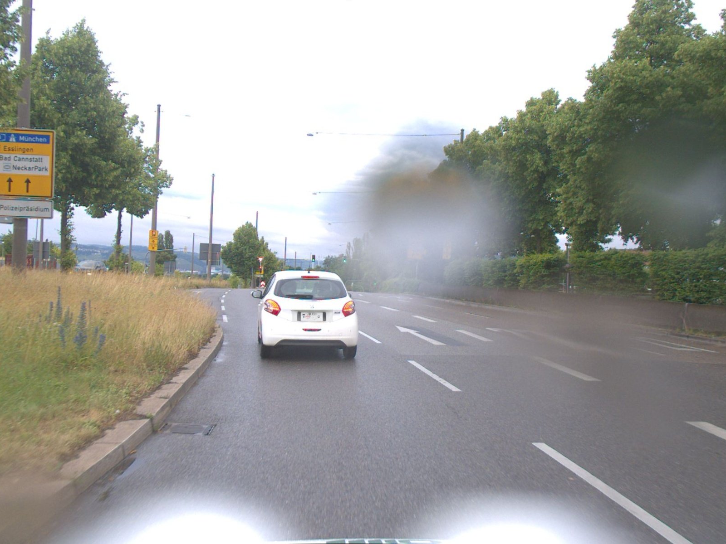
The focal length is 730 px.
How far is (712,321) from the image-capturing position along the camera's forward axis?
2166 cm

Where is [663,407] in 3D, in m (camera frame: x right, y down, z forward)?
(3.59, 1.54, 8.85)

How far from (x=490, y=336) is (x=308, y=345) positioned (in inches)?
314

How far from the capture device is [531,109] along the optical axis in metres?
40.0

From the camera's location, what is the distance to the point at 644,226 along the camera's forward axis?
30719 millimetres

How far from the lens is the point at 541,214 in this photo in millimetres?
39024

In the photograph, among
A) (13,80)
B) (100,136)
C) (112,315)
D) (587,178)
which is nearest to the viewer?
(112,315)

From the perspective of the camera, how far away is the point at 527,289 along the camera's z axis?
35677 mm

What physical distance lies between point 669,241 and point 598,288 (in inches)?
122

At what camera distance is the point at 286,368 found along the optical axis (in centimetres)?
1151

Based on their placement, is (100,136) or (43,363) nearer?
(43,363)

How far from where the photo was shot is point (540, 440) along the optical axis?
686cm

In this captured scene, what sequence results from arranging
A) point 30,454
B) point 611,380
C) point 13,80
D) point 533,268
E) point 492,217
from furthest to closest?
point 492,217 > point 533,268 > point 13,80 > point 611,380 > point 30,454

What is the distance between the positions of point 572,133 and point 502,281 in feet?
35.7

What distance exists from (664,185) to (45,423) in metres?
25.2

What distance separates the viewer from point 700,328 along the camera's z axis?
22.0m

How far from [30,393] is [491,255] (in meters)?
42.2

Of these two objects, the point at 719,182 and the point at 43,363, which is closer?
the point at 43,363

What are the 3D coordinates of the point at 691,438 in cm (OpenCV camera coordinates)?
(317, 153, 716)

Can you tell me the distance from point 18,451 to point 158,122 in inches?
1876

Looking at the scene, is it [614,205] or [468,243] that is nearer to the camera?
[614,205]

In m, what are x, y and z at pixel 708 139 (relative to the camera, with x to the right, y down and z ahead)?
(11.07, -4.06, 23.72)

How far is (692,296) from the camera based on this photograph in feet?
76.6
